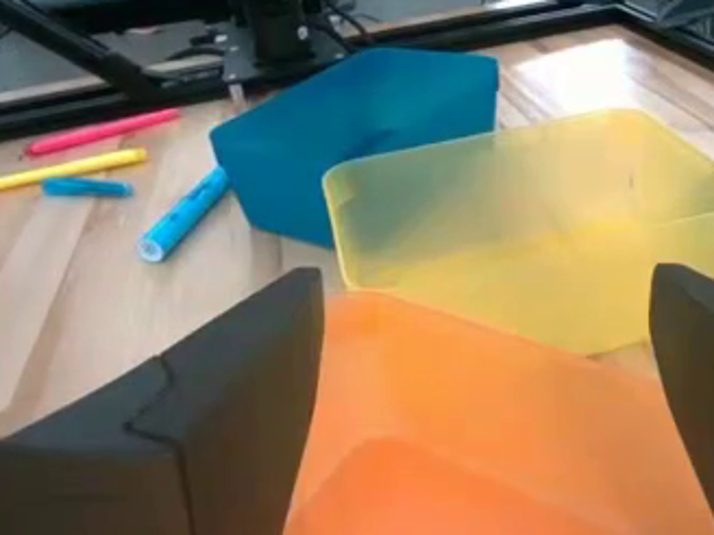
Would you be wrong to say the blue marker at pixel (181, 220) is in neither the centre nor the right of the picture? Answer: No
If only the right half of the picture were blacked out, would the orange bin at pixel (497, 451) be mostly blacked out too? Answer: Yes
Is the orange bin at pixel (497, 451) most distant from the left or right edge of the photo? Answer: Left
